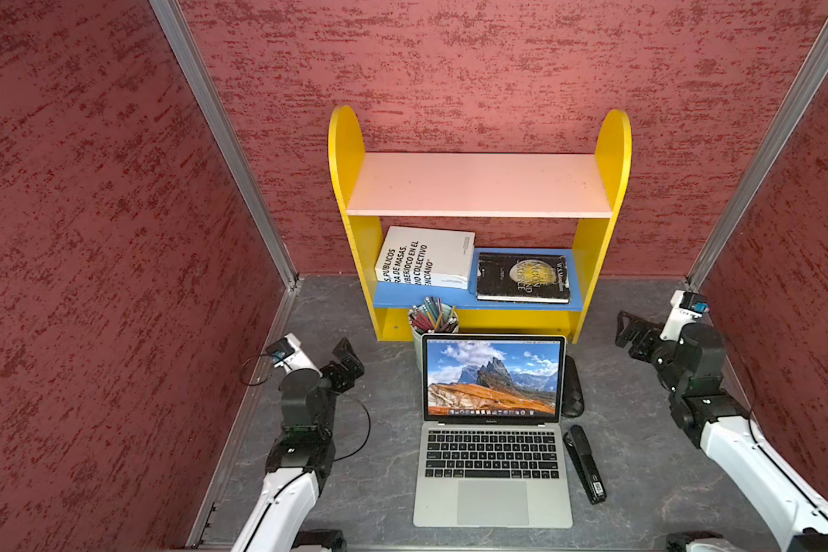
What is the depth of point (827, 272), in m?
0.81
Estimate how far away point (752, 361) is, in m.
1.03
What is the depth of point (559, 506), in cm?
82.6
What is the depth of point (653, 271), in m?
1.26
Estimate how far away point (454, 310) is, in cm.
95.1
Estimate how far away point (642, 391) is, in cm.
100.9
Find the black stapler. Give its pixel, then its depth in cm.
(575, 440), 87.2 cm
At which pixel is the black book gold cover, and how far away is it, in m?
(502, 278), 1.011 m
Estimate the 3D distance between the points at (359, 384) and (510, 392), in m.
0.36
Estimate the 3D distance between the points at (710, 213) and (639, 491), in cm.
72.7
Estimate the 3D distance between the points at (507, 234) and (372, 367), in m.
0.50
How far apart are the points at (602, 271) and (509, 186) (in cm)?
25.9
